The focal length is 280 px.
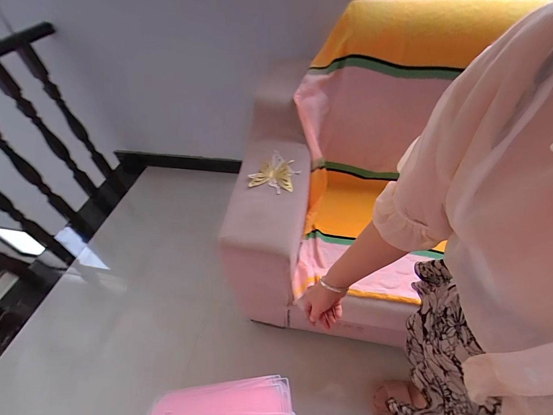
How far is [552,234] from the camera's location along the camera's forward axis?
6.96 inches

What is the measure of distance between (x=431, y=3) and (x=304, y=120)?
512 mm

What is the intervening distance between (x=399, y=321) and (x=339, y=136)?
63.2 cm

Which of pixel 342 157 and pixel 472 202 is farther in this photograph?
pixel 342 157

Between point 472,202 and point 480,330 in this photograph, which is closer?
point 472,202

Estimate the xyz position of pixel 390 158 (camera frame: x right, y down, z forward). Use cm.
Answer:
(41.9, -18.2, 102.6)

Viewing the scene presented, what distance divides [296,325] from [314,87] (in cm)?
88.6

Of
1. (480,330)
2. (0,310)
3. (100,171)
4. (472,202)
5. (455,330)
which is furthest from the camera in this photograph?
(100,171)

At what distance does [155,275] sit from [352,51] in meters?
1.572

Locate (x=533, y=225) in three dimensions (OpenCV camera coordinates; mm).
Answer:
(172, 12, 186)

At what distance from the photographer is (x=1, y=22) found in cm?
154.5

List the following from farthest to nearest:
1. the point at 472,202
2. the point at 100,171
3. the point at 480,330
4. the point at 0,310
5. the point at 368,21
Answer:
the point at 100,171 → the point at 0,310 → the point at 368,21 → the point at 480,330 → the point at 472,202

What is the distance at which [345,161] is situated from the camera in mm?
1048

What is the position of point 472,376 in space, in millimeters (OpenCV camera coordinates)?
(214, 184, 303)

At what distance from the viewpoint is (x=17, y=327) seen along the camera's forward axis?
1.369m

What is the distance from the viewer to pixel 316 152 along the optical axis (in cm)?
100.3

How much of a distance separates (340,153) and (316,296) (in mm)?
627

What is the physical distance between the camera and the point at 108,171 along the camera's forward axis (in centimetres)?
220.7

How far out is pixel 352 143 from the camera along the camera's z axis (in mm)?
1003

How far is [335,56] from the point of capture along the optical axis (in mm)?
958

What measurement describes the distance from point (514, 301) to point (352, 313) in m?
0.664

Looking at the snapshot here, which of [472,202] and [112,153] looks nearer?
[472,202]

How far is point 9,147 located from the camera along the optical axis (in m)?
1.444
